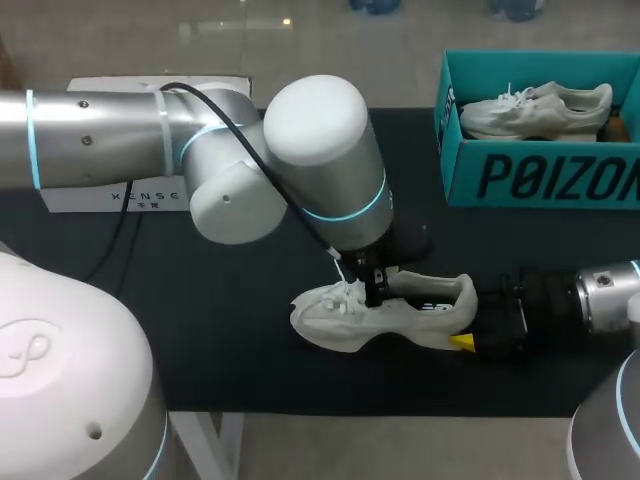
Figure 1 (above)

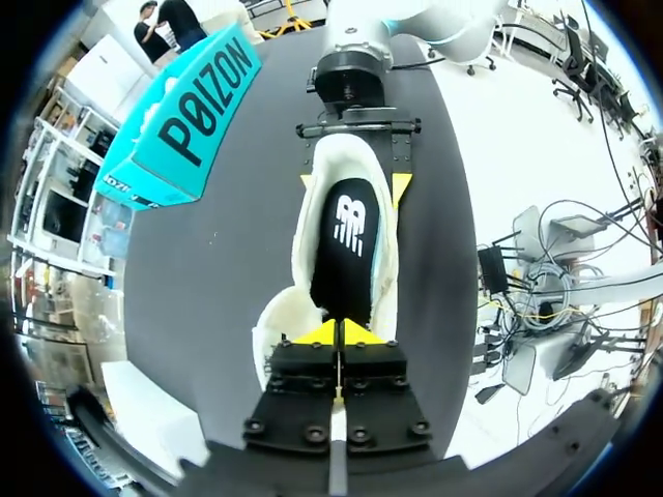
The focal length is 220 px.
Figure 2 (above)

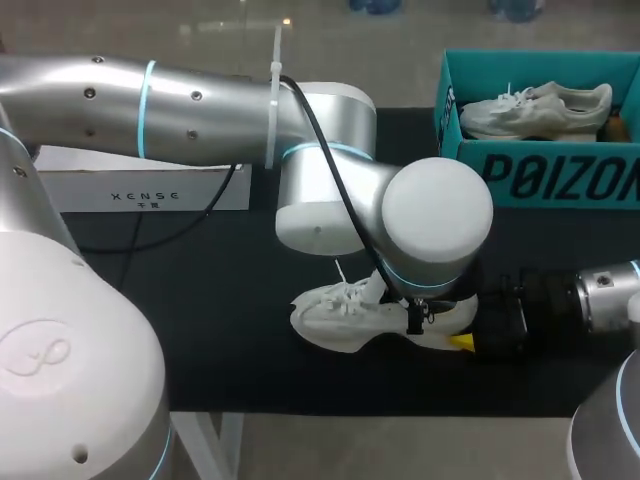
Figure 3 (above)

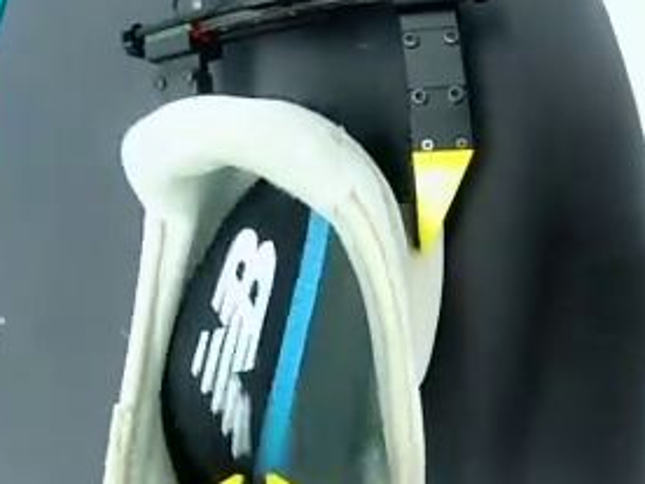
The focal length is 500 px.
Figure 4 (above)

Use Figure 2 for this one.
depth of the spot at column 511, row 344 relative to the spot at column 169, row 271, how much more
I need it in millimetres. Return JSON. {"estimate_mm": 333}
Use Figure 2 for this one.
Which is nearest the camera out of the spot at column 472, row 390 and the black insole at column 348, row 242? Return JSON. {"estimate": "black insole at column 348, row 242"}
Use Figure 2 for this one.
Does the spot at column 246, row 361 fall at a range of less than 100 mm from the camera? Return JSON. {"estimate": false}
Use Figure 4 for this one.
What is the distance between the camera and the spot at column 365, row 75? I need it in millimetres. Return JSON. {"estimate_mm": 216}
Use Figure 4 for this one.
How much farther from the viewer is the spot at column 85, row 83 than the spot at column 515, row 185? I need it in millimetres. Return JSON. {"estimate_mm": 74}
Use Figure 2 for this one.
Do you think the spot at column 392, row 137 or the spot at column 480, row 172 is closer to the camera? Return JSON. {"estimate": "spot at column 392, row 137"}
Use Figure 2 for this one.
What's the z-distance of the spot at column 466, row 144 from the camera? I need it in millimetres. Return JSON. {"estimate_mm": 1018}
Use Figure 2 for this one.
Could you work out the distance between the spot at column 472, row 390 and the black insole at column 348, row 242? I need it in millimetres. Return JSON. {"estimate_mm": 1116}
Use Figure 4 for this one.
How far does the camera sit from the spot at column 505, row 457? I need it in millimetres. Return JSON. {"estimate_mm": 175}
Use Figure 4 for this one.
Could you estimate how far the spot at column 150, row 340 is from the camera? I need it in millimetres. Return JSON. {"estimate_mm": 129}
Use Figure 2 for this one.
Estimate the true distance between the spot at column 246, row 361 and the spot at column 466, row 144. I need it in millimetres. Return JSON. {"estimate_mm": 1391}
